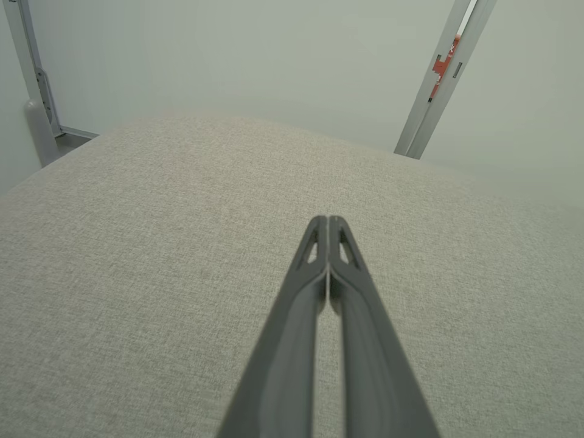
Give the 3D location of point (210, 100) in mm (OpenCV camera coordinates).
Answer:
(-213, -315, 790)

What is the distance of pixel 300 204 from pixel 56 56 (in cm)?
89.2

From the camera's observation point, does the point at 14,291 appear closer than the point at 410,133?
Yes

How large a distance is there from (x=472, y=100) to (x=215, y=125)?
2.026 ft

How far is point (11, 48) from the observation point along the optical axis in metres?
0.567

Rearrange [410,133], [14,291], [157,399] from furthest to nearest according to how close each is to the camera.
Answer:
1. [410,133]
2. [14,291]
3. [157,399]

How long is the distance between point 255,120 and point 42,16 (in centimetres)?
69.8

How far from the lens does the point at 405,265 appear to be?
0.266 meters

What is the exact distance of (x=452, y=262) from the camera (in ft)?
0.912

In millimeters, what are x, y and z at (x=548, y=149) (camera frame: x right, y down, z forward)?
(673, -181, 703)

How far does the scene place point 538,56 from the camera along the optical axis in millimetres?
590

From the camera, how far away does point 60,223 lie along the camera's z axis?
0.251 m

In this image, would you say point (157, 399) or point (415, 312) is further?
point (415, 312)

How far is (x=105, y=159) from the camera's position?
0.334 metres

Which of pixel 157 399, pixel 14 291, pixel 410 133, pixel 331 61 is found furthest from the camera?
pixel 410 133

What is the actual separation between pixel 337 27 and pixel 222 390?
28.11 inches

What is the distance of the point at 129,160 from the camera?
1.101 feet

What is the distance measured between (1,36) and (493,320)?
0.875 metres

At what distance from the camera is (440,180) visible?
1.379ft

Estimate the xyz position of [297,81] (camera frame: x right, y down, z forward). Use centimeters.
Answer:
(1.3, -34.1, 72.2)

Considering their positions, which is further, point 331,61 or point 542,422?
point 331,61

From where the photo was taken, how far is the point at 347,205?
1.051 ft

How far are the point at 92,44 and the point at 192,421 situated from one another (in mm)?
922
